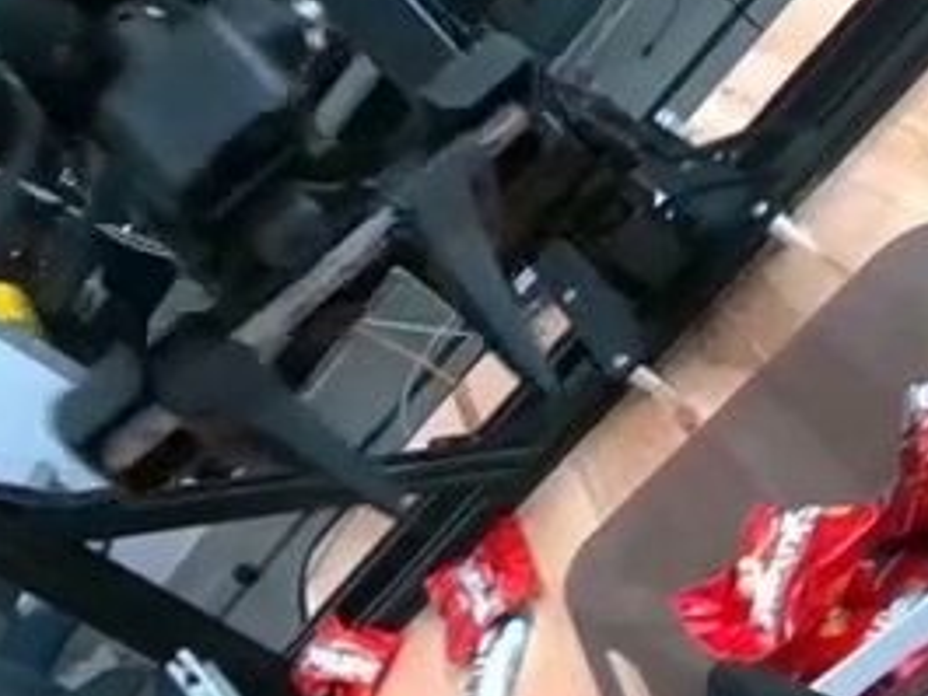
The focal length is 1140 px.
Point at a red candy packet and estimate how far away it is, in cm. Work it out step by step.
Location: (341, 662)
Edges: (306, 646), (381, 684)
Apparent size = sqrt((381 - 306)^2 + (684 - 646)^2) = 84 px
Actual size: about 5.4 cm
Distance = focal length * actual size / apparent size = 1140 * 5.4 / 84 = 73.3 cm
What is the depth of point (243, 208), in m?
0.340
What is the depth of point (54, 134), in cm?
33.8
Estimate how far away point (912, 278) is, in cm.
41.2
